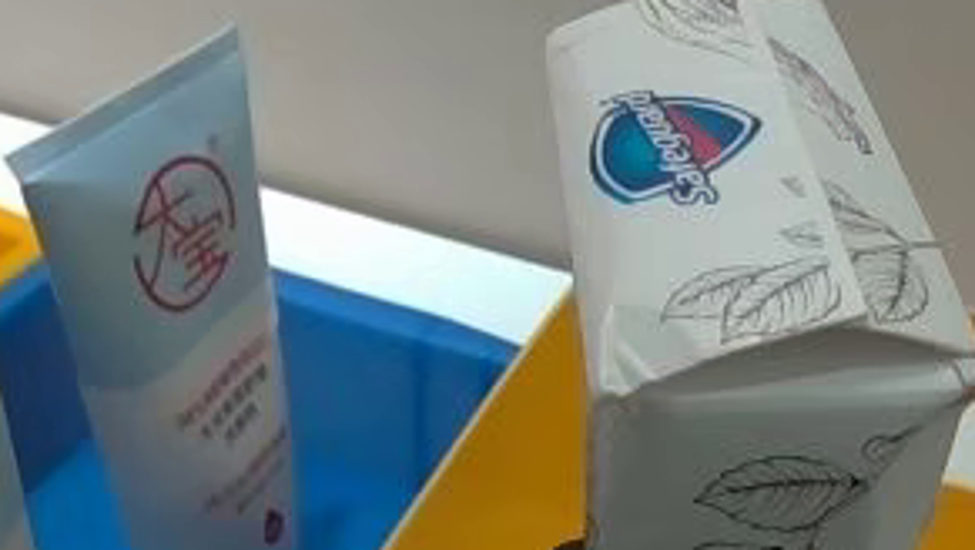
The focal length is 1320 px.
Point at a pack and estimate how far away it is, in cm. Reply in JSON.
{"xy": [752, 441], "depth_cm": 11.3}
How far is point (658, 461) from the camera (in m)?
0.115
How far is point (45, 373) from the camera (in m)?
0.424
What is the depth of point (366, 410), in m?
0.443
